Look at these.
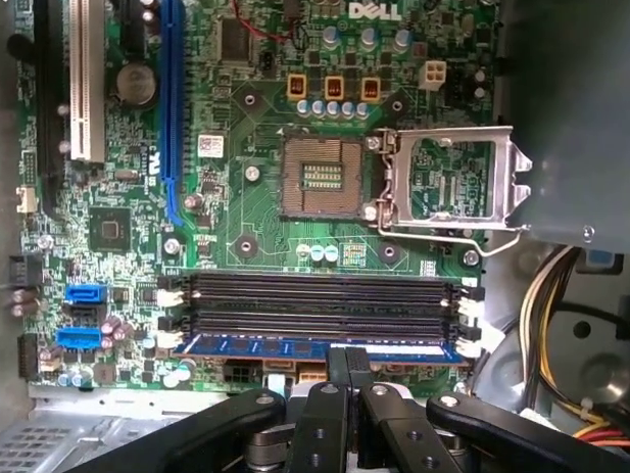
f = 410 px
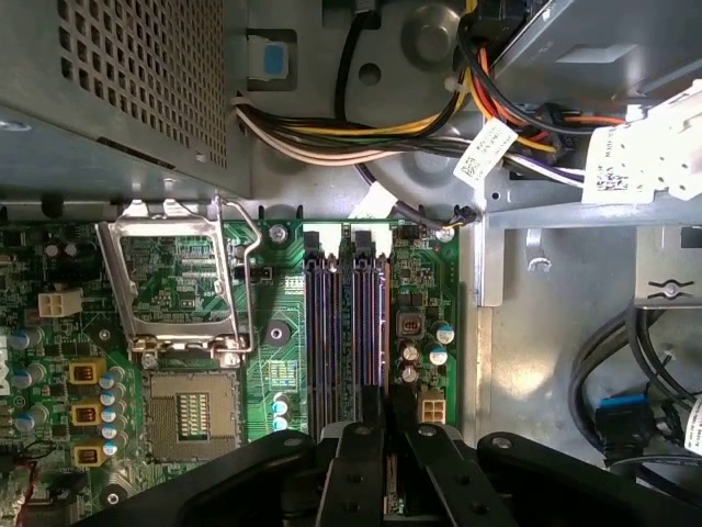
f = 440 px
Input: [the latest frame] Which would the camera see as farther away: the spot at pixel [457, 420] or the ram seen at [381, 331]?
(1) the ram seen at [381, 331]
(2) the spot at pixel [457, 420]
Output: (2)
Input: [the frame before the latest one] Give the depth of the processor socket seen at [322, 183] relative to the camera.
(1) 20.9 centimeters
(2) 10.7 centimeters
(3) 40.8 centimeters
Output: (1)
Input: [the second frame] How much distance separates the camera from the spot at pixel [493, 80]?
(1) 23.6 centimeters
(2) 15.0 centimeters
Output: (2)
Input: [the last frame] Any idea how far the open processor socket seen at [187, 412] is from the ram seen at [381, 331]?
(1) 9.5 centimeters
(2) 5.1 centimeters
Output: (1)
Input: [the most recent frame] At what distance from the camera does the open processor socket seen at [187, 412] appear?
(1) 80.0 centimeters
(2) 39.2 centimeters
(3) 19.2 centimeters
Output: (3)
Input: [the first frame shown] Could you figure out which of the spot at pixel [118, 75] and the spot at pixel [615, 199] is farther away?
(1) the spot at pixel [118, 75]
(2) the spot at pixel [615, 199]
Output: (1)
